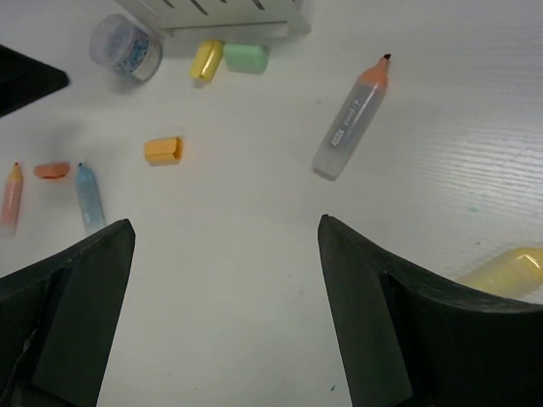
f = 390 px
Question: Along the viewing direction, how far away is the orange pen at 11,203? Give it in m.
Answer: It's about 0.499 m away.

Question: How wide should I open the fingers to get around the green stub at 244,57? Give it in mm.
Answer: Best guess: 25 mm.

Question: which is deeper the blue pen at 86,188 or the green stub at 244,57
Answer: The blue pen sits farther back.

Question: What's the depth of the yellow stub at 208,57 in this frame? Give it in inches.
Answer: 14.9 in, roughly.

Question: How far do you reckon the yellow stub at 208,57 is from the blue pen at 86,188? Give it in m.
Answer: I'd say 0.197 m.

